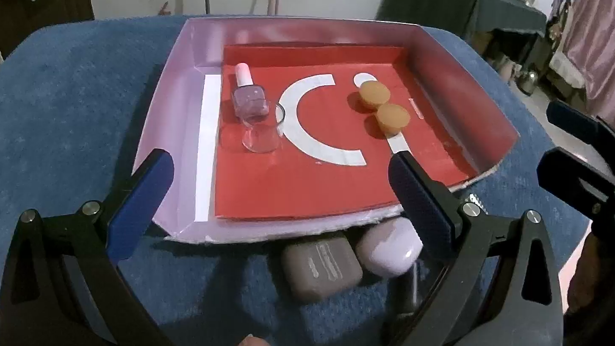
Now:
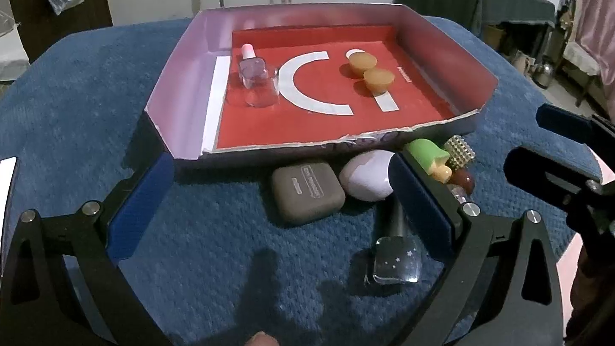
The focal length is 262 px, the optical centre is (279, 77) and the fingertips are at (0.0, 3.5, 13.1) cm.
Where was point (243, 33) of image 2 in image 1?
[237, 49]
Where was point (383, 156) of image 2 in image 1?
[403, 227]
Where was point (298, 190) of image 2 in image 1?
[314, 272]
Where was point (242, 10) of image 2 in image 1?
[235, 20]
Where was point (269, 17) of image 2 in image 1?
[266, 28]
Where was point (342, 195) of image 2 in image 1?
[360, 273]
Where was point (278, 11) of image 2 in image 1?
[278, 23]
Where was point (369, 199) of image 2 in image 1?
[387, 276]
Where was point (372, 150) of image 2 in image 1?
[392, 220]
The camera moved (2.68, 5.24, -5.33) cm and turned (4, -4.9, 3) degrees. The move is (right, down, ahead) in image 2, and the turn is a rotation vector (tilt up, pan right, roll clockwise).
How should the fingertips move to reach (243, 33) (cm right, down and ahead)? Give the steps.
Match in image 1: (237, 49)
Lens distortion: small
Corrected for the turn = (237, 49) rotated by (-4, 4.9, -3) degrees = (259, 69)
Disparity in y = 69 - 33 = 36 px
Pixels from centre = 69 - 77 = -8 px
Depth = (focal length · move down - pixels from centre · move ahead) / disparity = (262 · 5.24 - (-8) · (-5.33)) / 36 = (1372.88 - 42.64) / 36 = 1330.24 / 36 = 37.0 cm
Right of the camera = (x - centre x) · depth / focal length = (243 - 279) · 37.0 / 262 = -5.1 cm
Down from the camera = (y - centre y) · depth / focal length = (33 - 77) · 37.0 / 262 = -6.2 cm
From the fingertips = (right, down, depth) - fingertips = (-5.1, -6.2, 37.0) - (0.0, 3.5, 13.1) = (-5.1, -9.7, 23.9) cm
Between the fingers? no
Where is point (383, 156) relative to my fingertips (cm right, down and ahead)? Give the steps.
Match in image 1: (403, 227)
Lens distortion: too large to triangulate
Depth by eye ≈ 18.7 cm
Right of the camera ≈ 8.2 cm
Down from the camera ≈ 6.2 cm
From the fingertips = (right, down, depth) - fingertips = (8.2, 6.2, 18.7) - (0.0, 3.5, 13.1) = (8.2, 2.7, 5.6) cm
Between the fingers? no
